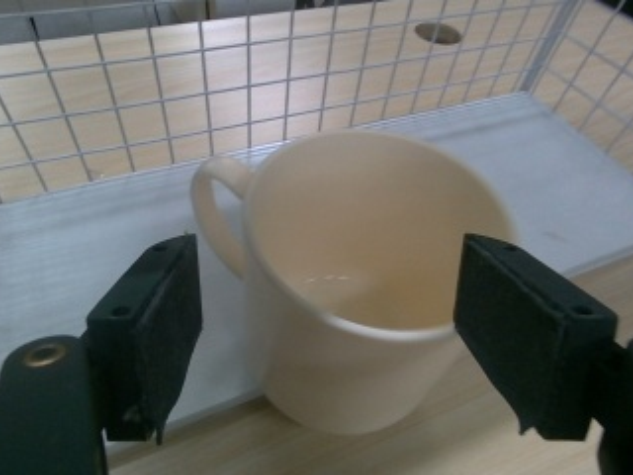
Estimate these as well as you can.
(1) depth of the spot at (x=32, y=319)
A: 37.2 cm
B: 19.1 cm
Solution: B
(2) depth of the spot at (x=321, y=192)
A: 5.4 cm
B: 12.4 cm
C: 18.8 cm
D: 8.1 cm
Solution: C
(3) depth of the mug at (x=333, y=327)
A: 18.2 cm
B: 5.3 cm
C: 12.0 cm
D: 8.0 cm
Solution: C
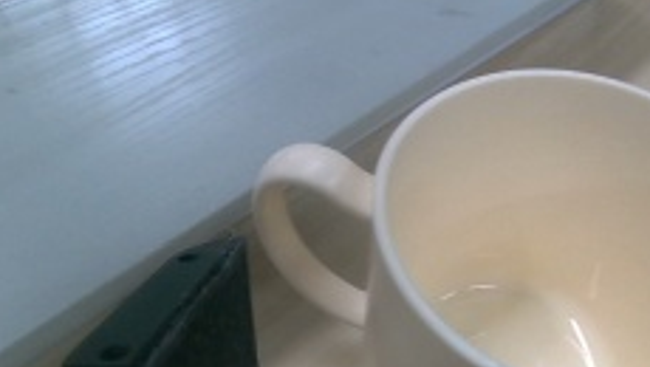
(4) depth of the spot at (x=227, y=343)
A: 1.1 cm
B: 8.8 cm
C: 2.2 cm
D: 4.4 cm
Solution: B
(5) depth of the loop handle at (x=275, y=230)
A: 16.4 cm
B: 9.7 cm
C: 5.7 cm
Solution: A
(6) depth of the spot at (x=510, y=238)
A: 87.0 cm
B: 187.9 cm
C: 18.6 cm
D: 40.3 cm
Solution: C
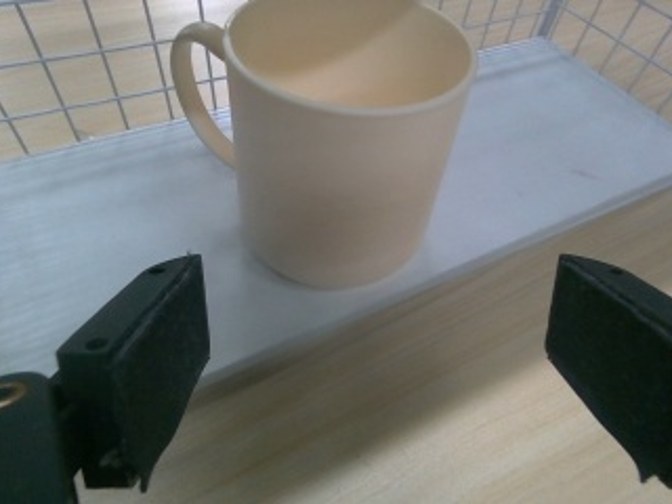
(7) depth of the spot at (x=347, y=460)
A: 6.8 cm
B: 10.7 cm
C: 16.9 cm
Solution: C
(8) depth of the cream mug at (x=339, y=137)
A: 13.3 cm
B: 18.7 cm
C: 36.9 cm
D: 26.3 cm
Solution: A
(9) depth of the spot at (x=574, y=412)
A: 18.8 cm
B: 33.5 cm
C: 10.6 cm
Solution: A
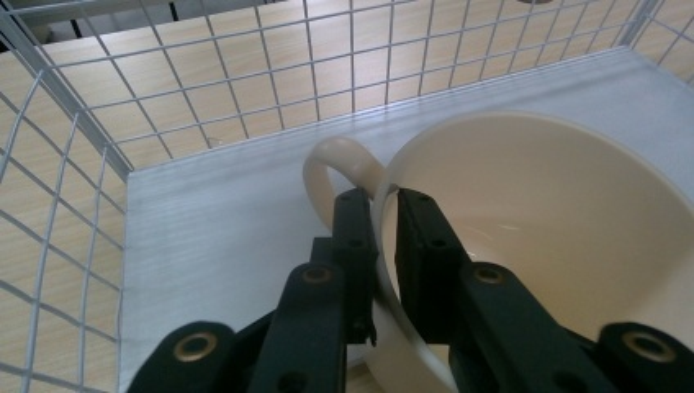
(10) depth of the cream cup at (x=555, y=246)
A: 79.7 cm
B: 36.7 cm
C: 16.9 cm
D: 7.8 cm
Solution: C
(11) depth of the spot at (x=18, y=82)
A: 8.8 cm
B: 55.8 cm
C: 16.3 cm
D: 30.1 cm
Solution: D
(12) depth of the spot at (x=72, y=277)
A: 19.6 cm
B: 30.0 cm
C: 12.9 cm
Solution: A
